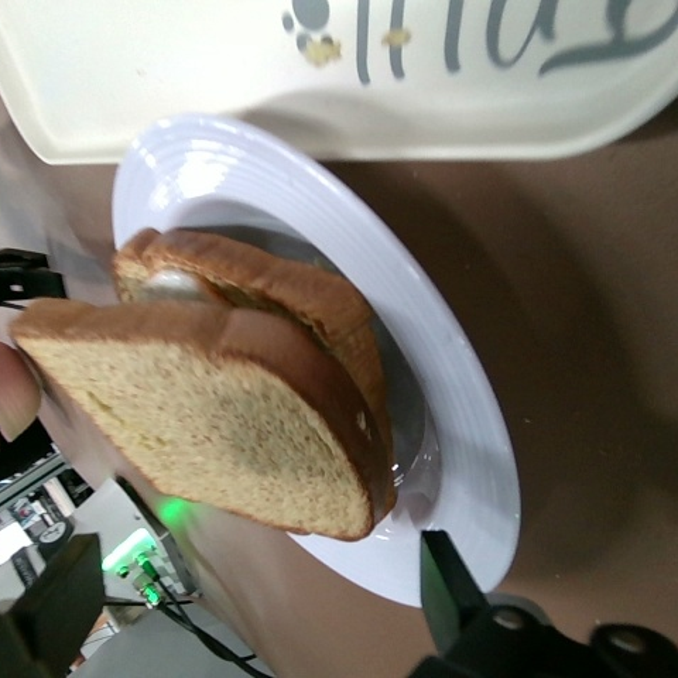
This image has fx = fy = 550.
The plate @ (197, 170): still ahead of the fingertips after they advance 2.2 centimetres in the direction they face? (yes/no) yes
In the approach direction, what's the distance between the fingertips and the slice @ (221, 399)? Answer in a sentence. The along-axis distance from the fingertips to the slice @ (221, 399) works out to 1.9 centimetres.
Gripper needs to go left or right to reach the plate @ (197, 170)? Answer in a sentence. The lateral correction needed for the plate @ (197, 170) is to the left.
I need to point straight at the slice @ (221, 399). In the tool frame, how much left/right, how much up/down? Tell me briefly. You'd move 1.4 centimetres to the left and 3.9 centimetres up.
